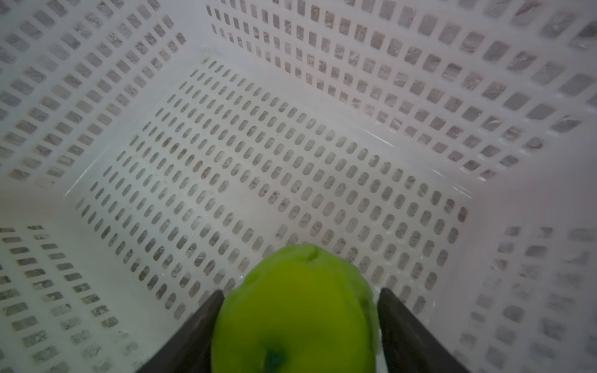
[request] I need to line up with the basket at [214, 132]. How far sideways?
1: 71 millimeters left 2: 71 millimeters right
[reply] 1
[request] Homework: in the wrist camera image, how far above or below the gripper axis is the basket?
1: 42 millimeters up 2: 42 millimeters down
[reply] 1
[request] Need depth of the basket from the camera.
1: 279 millimeters 2: 179 millimeters
[reply] 2
